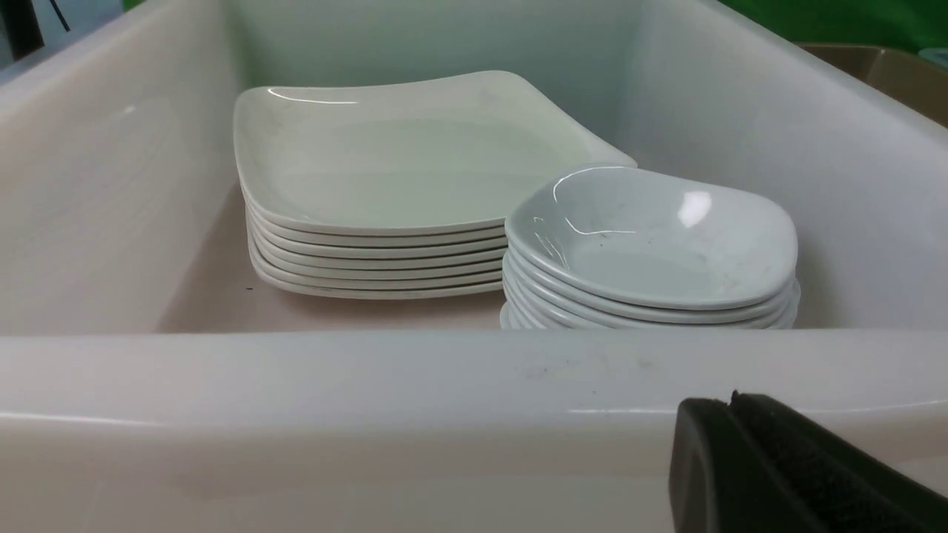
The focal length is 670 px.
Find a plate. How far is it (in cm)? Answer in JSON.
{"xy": [406, 160], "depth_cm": 47.9}
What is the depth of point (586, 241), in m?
0.340
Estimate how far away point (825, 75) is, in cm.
33.1
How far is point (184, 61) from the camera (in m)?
0.427
